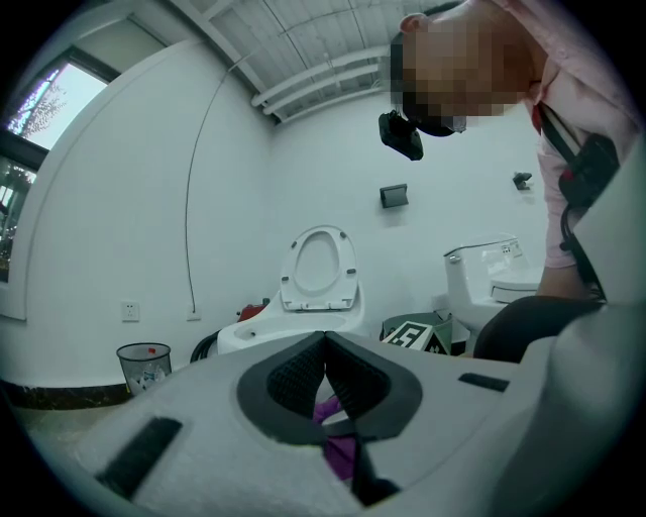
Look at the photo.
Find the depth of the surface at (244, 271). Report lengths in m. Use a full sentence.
The surface at (244, 271) sits 1.044 m from the camera.
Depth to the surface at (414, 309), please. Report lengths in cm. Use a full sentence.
The camera sees the surface at (414, 309) at a depth of 81.2 cm.
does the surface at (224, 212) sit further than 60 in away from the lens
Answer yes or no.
No.
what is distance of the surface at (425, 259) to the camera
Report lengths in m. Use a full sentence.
The distance between the lens and the surface at (425, 259) is 0.839 m.
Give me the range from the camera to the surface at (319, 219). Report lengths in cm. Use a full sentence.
The surface at (319, 219) lies at roughly 114.4 cm from the camera.
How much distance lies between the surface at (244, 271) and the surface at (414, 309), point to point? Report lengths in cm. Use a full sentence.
The direct distance between the surface at (244, 271) and the surface at (414, 309) works out to 116.9 cm.
